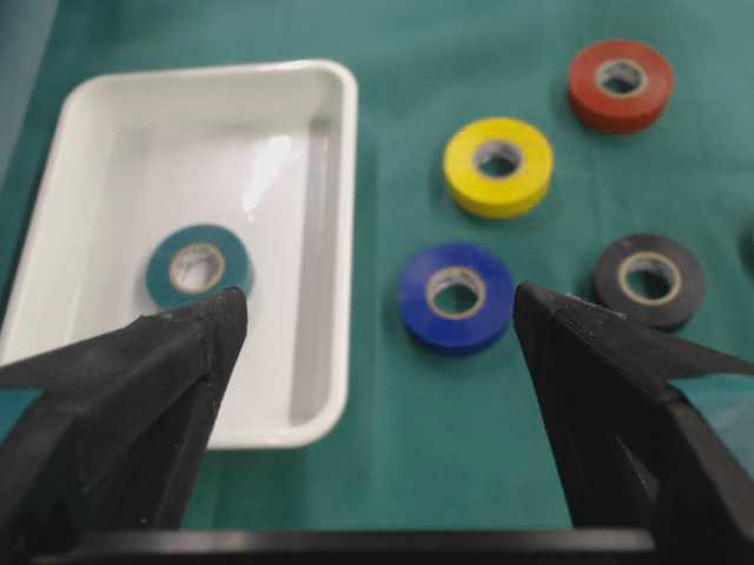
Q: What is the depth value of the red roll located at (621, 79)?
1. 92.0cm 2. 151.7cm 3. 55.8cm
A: 3.
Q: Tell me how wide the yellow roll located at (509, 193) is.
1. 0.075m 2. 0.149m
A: 1.
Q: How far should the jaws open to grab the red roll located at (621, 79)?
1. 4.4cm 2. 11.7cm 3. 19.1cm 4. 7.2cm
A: 4.
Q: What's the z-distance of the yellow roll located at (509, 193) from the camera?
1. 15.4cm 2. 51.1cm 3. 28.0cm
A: 2.
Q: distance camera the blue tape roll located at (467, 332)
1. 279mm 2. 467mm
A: 2.
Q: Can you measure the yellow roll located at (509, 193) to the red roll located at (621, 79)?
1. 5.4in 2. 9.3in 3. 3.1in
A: 1.
